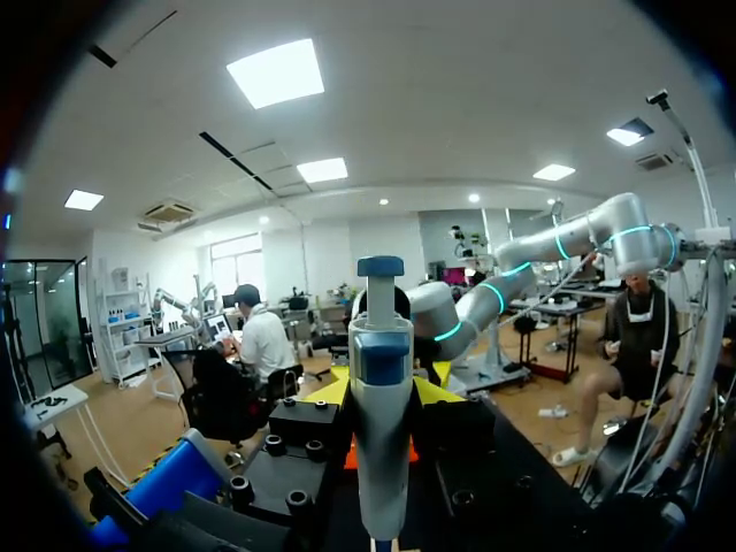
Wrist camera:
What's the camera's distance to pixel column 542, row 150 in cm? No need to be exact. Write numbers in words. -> Two hundred thirty-three centimetres.
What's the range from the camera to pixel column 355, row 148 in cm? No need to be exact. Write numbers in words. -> Two hundred forty-eight centimetres.
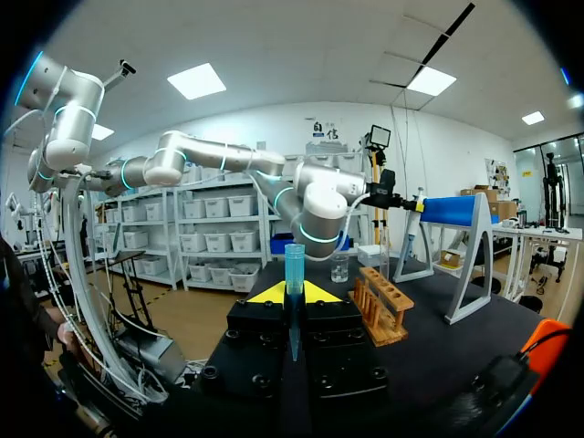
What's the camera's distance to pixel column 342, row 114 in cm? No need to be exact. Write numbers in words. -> Two hundred fifty-eight centimetres.
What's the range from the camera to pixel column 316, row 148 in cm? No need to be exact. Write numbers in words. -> Two hundred fifty-eight centimetres.
